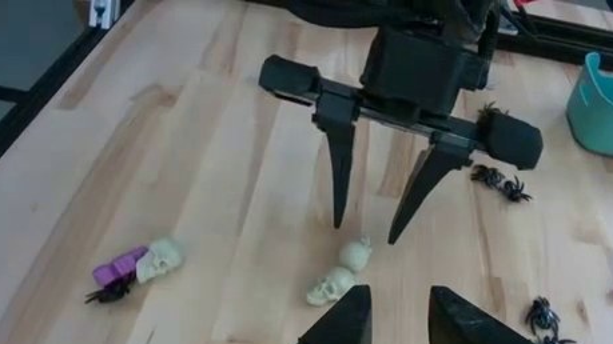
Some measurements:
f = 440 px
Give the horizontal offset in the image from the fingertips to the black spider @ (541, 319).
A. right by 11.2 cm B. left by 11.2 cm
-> A. right by 11.2 cm
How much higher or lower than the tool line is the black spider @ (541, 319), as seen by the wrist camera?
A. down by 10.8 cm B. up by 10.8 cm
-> A. down by 10.8 cm
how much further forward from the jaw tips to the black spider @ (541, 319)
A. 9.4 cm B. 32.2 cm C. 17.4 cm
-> C. 17.4 cm
